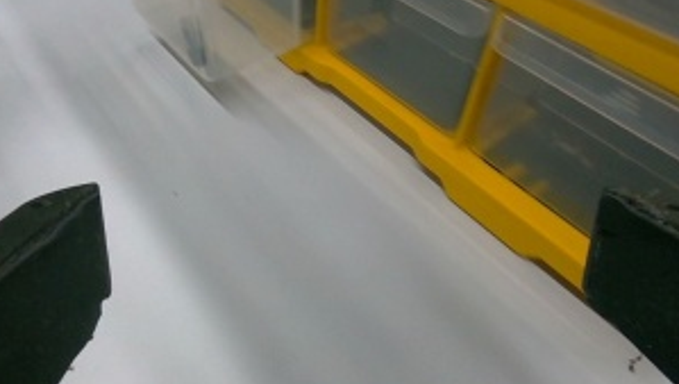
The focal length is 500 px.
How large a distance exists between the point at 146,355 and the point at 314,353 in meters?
0.071

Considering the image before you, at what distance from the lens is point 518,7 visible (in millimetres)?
200

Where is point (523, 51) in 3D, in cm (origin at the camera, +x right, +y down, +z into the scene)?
(7.5, -5.8, 20.5)

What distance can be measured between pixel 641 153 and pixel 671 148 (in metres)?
0.017

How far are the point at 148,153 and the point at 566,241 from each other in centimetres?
22.7

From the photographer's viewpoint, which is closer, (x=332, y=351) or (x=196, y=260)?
(x=332, y=351)

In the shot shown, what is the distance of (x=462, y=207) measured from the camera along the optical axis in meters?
0.273

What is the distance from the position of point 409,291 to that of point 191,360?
103 millimetres

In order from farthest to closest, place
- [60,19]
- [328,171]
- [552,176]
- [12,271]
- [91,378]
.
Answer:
[60,19]
[328,171]
[552,176]
[91,378]
[12,271]

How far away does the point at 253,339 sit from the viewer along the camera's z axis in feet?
0.707

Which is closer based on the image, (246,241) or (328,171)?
(246,241)

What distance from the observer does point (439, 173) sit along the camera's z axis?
0.275m

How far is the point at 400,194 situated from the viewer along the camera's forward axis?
0.917 feet

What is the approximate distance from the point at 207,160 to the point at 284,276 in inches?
3.61

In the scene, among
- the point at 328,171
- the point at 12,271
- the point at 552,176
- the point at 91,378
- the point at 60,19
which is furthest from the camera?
the point at 60,19

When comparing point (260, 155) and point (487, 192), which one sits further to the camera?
point (260, 155)

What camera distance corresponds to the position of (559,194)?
235mm

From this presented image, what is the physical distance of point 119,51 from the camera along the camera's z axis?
35.5cm

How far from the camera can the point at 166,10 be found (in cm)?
29.6

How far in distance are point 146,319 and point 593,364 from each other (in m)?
0.195

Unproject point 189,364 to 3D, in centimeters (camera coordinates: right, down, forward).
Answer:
(-6.3, 7.3, 20.6)

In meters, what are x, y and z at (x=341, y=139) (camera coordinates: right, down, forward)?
(0.001, -0.032, 0.306)

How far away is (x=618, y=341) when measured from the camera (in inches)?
9.03
